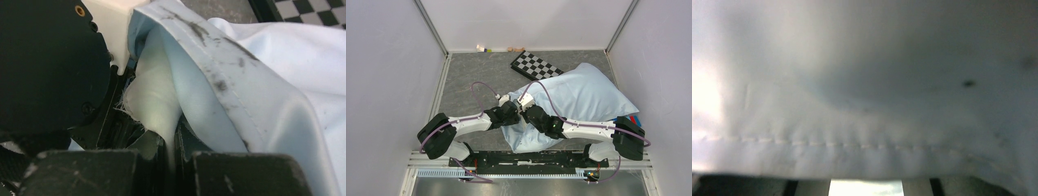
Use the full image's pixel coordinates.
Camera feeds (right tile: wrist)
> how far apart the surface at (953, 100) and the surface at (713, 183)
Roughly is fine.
7 centimeters
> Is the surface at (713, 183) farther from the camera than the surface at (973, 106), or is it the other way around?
the surface at (973, 106)
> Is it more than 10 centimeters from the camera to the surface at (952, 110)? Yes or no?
no
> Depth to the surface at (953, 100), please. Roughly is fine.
7 centimeters
